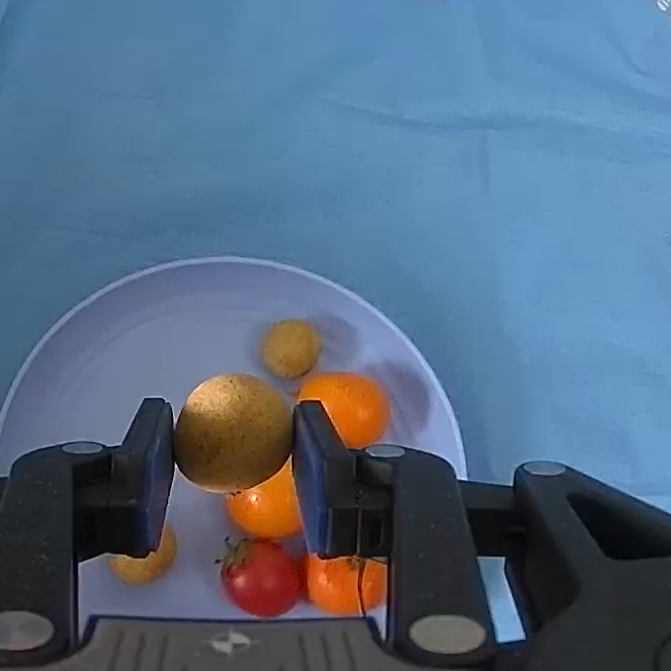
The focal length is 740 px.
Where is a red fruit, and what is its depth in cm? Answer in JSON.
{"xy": [259, 575], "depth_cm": 26.1}
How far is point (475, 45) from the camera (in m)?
0.440
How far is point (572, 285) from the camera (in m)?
0.362
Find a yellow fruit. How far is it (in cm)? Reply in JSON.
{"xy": [232, 433], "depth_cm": 13.4}
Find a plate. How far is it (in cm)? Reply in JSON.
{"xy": [171, 326], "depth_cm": 32.6}
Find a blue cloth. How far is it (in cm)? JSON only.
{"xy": [529, 170], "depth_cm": 39.6}
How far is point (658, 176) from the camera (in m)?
0.401
